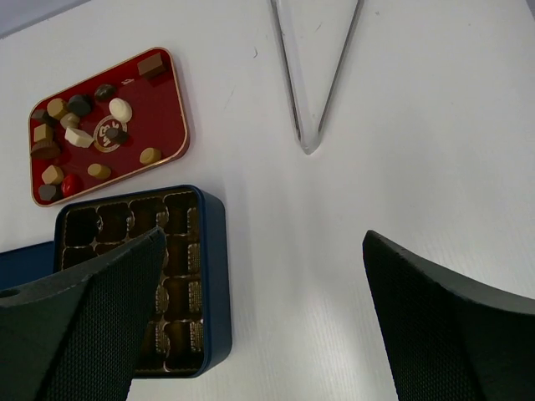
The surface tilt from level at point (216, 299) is 89 degrees.
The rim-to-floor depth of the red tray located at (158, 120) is 0.7 in.
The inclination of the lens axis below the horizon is 70 degrees.
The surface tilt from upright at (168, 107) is 89 degrees.
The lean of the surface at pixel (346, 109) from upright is 90 degrees.
